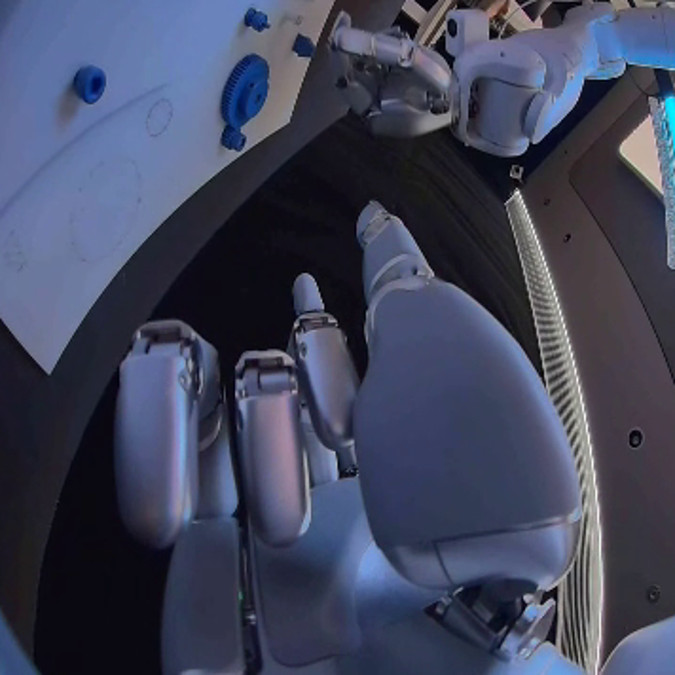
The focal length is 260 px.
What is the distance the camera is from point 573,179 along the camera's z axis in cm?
146.5

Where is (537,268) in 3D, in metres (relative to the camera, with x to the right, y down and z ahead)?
(1.630, -0.455, 1.647)

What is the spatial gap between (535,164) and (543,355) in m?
1.893

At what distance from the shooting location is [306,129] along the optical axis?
0.447 m

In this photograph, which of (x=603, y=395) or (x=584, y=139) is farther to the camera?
(x=584, y=139)

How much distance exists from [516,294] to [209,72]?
6.551 ft

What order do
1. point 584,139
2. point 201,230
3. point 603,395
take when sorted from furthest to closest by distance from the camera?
point 584,139, point 603,395, point 201,230

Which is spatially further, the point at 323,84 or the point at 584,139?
the point at 584,139

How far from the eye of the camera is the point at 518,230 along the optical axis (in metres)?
1.998

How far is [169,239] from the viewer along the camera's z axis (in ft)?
0.788

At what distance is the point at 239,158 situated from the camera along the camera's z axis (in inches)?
11.47

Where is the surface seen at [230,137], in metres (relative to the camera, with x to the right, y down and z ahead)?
(-0.112, -0.156, 0.216)

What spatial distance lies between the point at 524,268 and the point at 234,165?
91.18 inches

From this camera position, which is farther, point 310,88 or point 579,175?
point 579,175

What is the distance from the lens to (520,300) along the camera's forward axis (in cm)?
156.1

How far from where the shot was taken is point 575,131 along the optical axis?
150.9cm

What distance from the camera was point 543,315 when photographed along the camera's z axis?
4.790ft

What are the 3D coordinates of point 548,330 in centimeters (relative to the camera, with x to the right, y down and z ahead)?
(145.2, -2.6, 137.4)

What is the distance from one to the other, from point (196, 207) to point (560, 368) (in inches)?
72.64

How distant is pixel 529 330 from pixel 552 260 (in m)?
0.569

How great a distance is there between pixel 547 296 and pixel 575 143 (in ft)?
4.912

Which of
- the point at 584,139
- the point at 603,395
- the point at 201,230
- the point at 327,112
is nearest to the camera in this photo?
the point at 201,230

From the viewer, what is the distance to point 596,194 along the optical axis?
1.206 m
